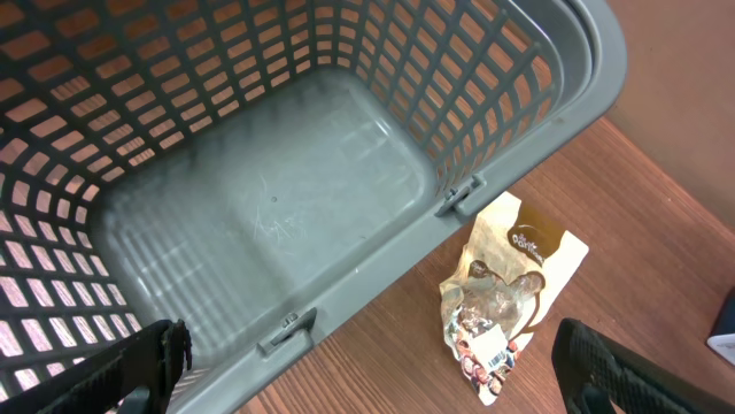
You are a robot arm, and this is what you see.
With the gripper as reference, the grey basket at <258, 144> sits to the left.
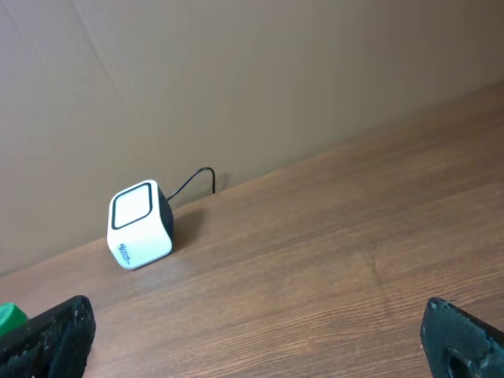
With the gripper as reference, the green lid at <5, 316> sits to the left.
